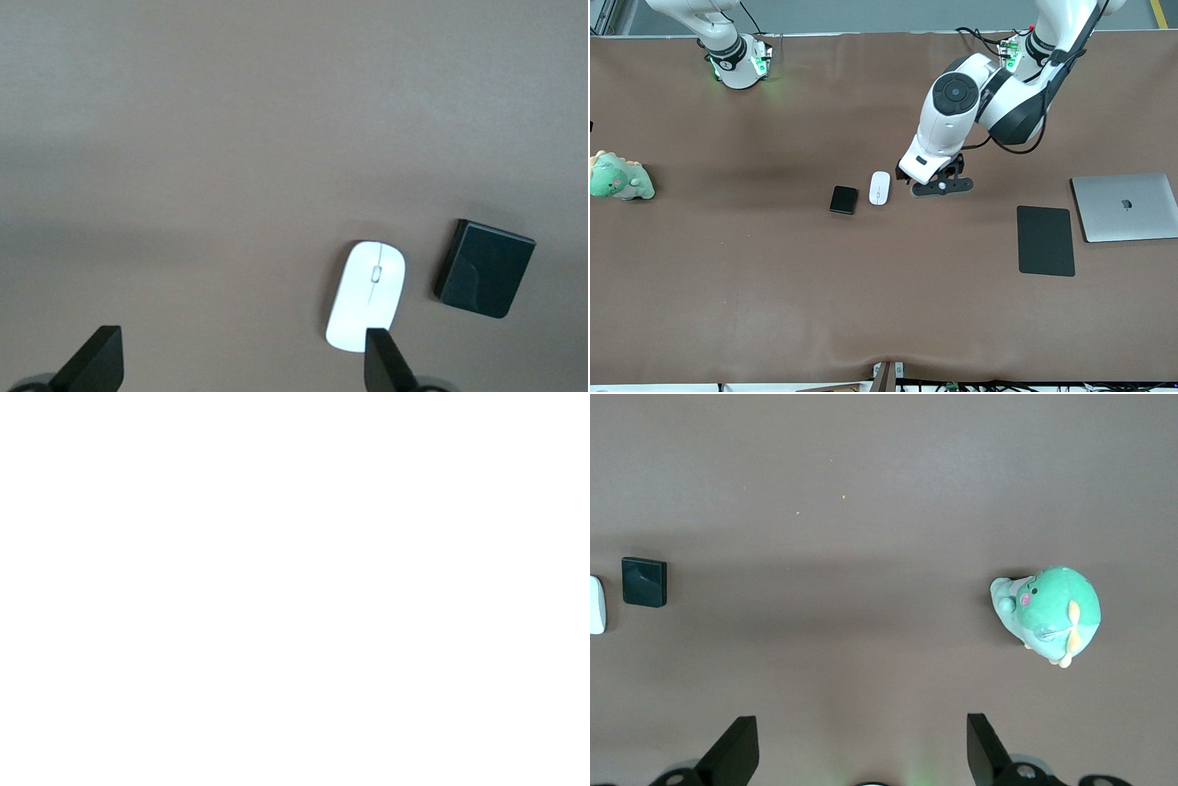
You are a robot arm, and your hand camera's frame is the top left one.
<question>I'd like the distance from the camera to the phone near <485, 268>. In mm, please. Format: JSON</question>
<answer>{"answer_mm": 390}</answer>
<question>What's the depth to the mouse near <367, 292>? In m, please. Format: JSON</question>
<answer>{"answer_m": 0.378}</answer>
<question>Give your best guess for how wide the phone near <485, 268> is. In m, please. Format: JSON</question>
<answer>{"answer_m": 0.077}</answer>
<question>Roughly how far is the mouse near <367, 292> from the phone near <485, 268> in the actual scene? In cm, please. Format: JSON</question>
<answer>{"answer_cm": 11.8}</answer>
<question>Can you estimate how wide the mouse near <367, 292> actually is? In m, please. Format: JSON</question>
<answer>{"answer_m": 0.059}</answer>
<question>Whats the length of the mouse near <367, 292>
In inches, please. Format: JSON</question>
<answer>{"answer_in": 4.3}</answer>
